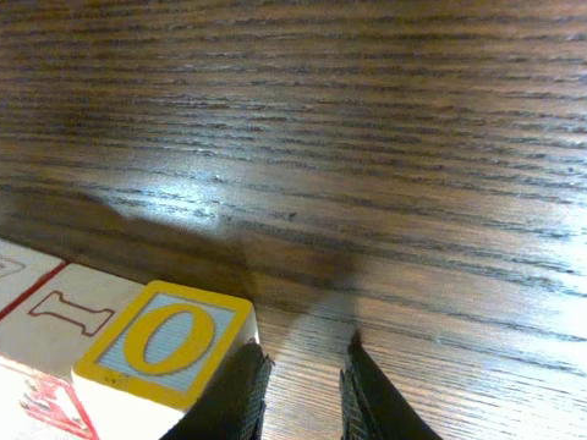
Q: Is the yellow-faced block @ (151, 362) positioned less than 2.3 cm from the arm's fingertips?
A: no
